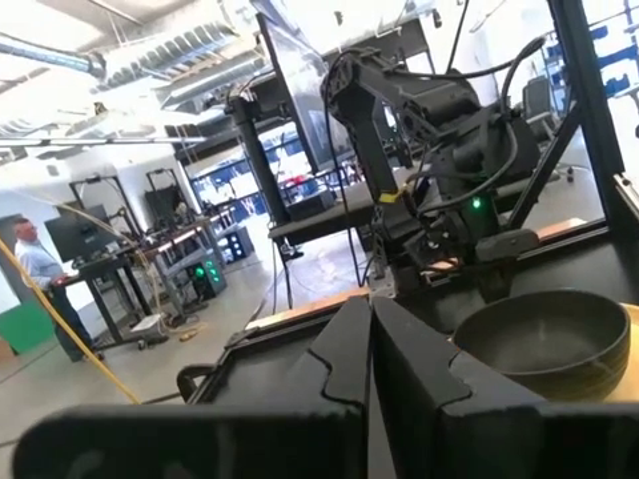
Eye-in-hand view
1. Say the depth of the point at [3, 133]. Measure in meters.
The camera is 4.483 m from the point at [3, 133].
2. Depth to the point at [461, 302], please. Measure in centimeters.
Around 67.3 cm.
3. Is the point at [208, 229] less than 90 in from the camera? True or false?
False.
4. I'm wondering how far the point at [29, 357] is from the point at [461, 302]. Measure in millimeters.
Just about 5982 mm.
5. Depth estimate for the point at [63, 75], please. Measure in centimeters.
Approximately 429.3 cm.
